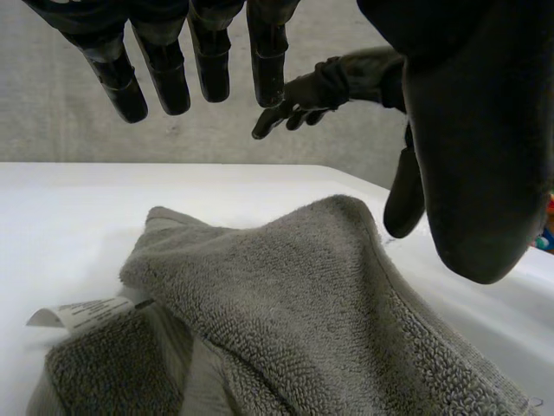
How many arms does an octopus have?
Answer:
Eight
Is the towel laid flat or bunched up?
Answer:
The towel is bunched up in a loose heap.
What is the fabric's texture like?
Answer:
Fuzzy, looped terry pile
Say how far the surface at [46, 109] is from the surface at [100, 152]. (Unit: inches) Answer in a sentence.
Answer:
The distance of the surface at [46, 109] from the surface at [100, 152] is about 4 inches.
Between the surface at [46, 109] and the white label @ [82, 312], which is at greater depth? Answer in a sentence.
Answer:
Between the white label @ [82, 312] and the surface at [46, 109], the one that lies farther from the camera is the surface at [46, 109].
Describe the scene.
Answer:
A grey cloth with a fuzzy surface lies on a white table in front of a plain grey wall. Black robotic fingers reach in from the top of the view, and another dark robotic hand is visible further back. Something colourful is partly visible at the right edge.
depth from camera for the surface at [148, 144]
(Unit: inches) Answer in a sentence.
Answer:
The z-distance from the camera to the surface at [148, 144] is 28 inches.
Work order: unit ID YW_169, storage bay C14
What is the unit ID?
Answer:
YW_169
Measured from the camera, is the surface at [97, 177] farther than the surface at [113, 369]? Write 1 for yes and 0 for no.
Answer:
1
